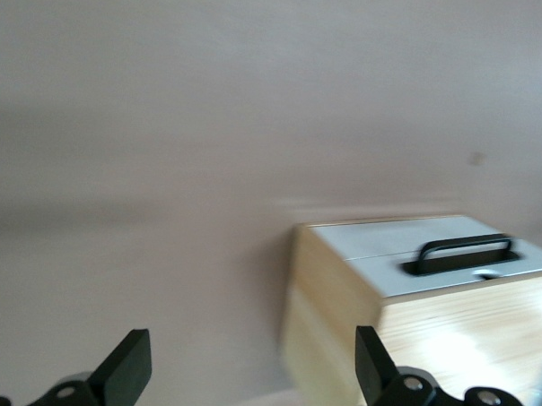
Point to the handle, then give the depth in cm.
(466, 246), 42.2 centimetres
